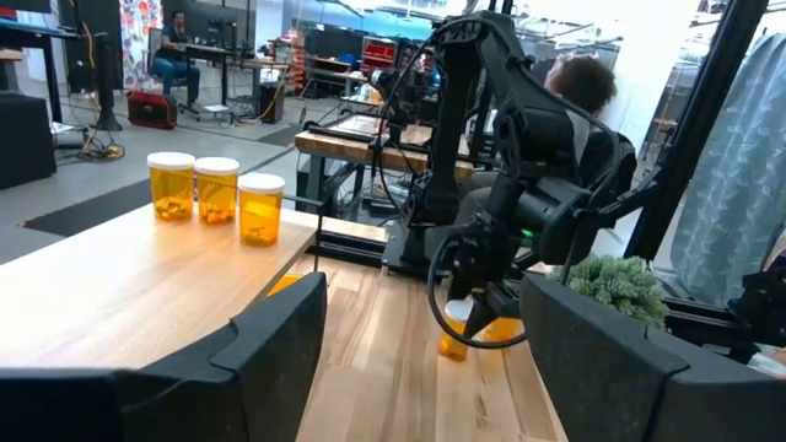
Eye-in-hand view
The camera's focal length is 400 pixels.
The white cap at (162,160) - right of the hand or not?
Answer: No.
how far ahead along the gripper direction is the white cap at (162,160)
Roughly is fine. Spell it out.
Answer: Thirty-two centimetres.
